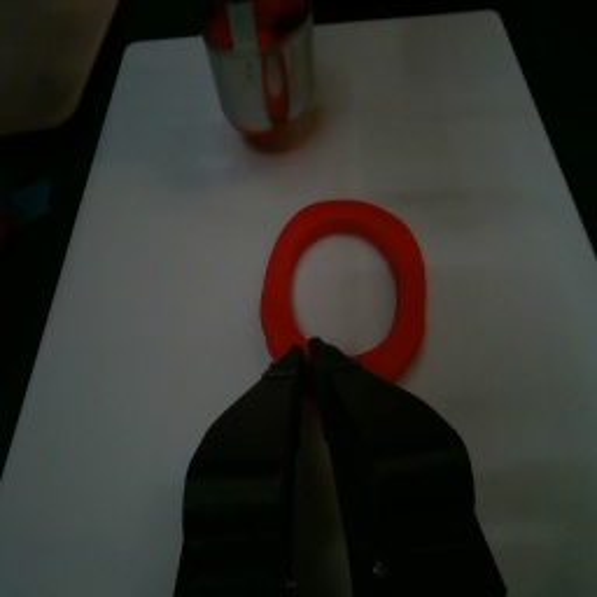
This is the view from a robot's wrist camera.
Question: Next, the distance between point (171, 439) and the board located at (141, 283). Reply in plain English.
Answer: Roughly 6.1 centimetres.

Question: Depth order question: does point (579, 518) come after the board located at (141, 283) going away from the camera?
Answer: No.

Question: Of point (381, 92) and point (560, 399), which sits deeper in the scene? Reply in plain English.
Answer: point (381, 92)

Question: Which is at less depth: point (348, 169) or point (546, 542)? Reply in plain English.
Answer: I'd say point (546, 542).

